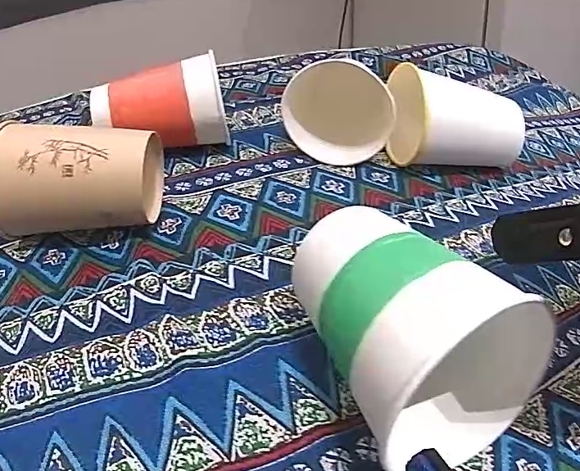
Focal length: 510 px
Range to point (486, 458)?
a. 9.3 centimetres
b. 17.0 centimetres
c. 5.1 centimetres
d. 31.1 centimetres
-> b
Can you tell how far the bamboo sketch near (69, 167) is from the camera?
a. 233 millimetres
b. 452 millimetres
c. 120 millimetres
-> a
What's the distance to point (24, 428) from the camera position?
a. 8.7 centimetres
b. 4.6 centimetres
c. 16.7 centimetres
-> c
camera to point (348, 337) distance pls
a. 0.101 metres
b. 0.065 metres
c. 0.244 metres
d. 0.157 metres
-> d
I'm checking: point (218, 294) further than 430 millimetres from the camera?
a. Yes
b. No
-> b
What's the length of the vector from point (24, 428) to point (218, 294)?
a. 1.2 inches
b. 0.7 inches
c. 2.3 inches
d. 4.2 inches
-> d
